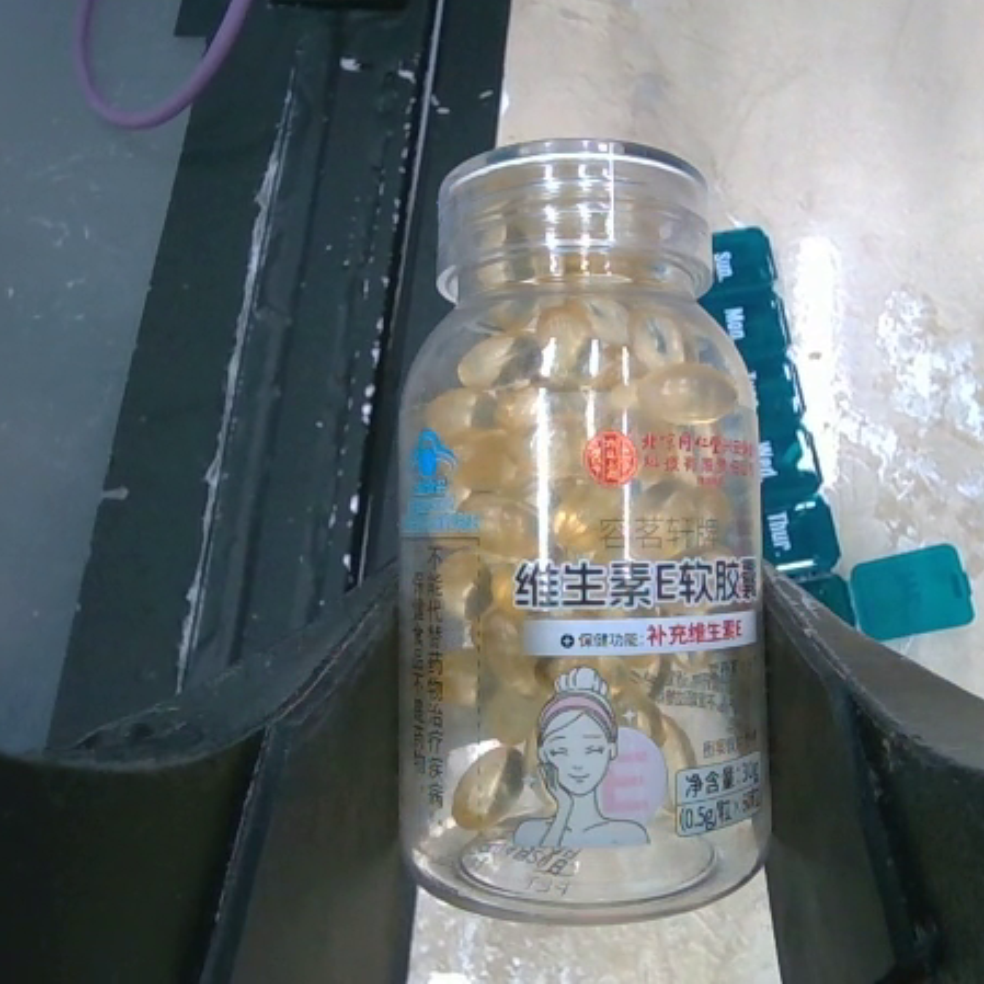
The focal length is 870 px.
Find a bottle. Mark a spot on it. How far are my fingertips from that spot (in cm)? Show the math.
Where the fingertips would meet: at (585, 575), depth ≈ 14.9 cm
Bottle: at (584, 682), depth ≈ 9.7 cm
Forward = object depth - fingertip depth = 9.7 - 14.9 = -5.2 cm
Right of the fingertips ≈ 0.0 cm
Down from the fingertips ≈ 0.6 cm
Total distance = √(forward² + right² + down²) = √((-5.2)² + 0.0² + 0.6²) = 5.2 cm
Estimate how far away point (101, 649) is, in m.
0.34
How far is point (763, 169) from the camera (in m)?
0.39
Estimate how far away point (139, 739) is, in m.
0.07
